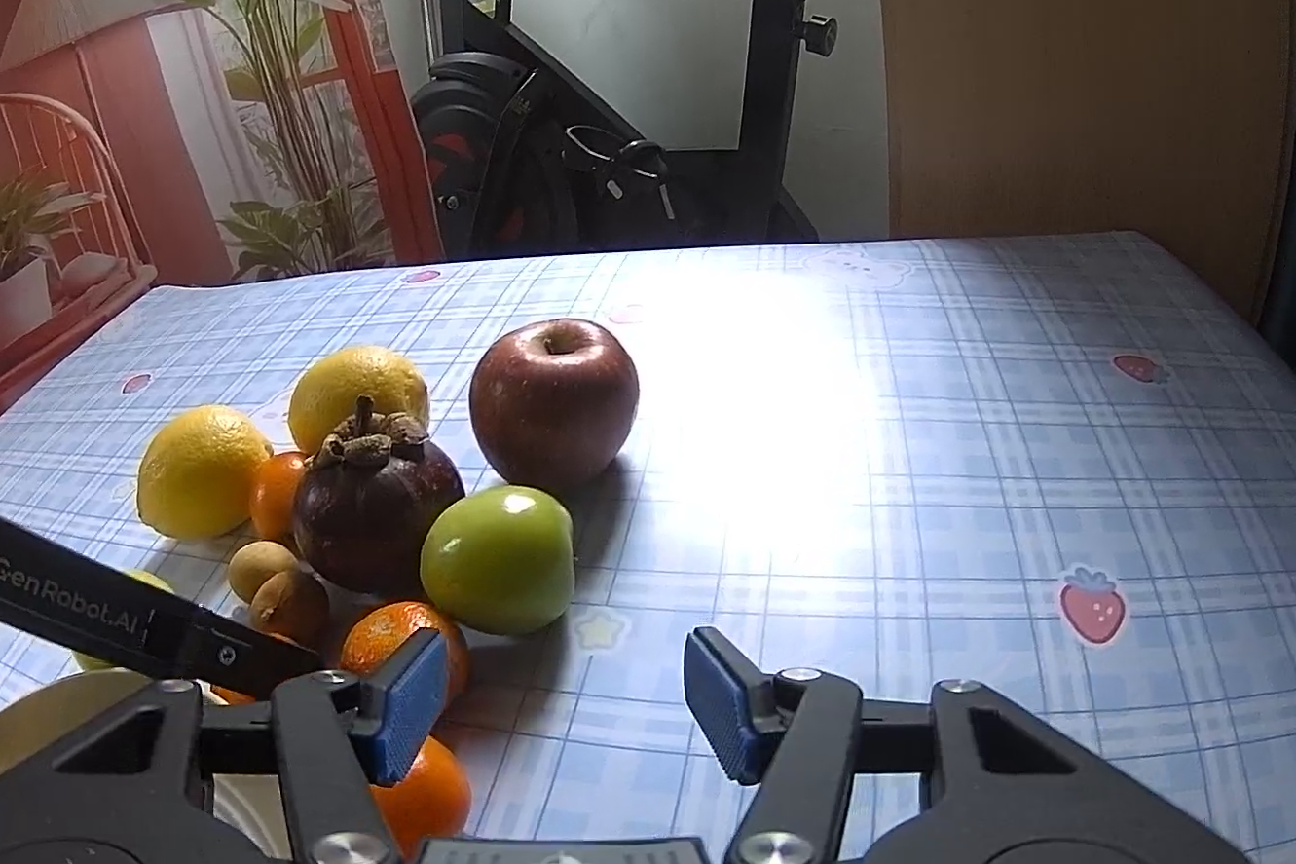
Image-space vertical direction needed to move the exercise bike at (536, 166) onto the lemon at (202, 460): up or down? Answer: down
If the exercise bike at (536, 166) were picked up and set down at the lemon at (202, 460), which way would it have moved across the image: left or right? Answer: left
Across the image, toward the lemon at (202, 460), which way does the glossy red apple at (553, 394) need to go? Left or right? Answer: left
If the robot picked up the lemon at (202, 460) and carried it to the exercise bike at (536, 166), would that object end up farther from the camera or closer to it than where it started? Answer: farther
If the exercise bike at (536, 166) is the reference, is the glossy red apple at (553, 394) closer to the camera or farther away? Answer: closer
